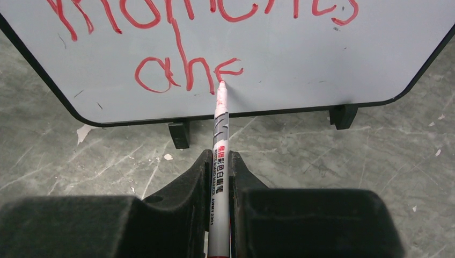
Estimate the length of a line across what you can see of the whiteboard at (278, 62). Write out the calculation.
Physical size ≈ 27.2 cm
Opposite edges: (38, 62), (425, 62)
Size in pixels = 425 - 38 = 387 px
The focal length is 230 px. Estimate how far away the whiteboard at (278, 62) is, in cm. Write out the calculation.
Depth = focal length * physical size / size in pixels = 230 * 27.2 / 387 = 16.2 cm
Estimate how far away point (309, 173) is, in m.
0.24
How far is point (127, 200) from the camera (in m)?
0.04
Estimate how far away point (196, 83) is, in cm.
17.3
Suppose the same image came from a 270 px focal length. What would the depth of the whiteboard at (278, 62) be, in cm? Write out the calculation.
Depth = focal length * physical size / size in pixels = 270 * 27.2 / 387 = 19.0 cm
